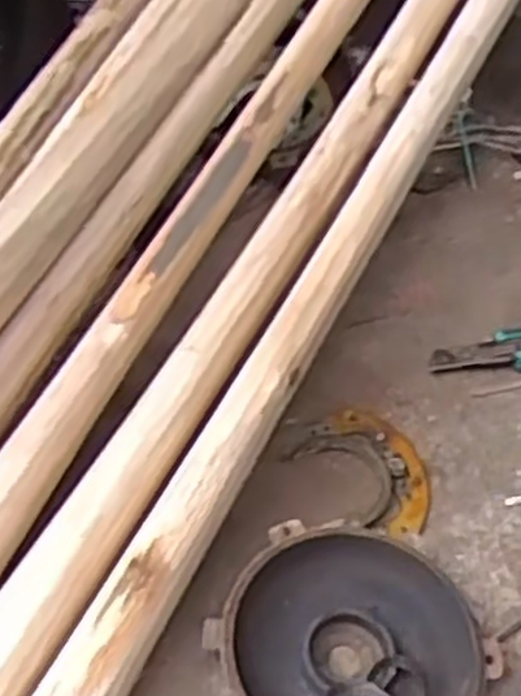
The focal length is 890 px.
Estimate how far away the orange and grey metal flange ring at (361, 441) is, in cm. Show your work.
Endpoints: (286, 429), (420, 535)
Real size ~ 11.6 cm
Size in the image = sqrt((420 - 286)**2 + (535 - 429)**2) = 171 px
Depth = focal length * real size / size in the image = 890 * 11.6 / 171 = 60.4 cm
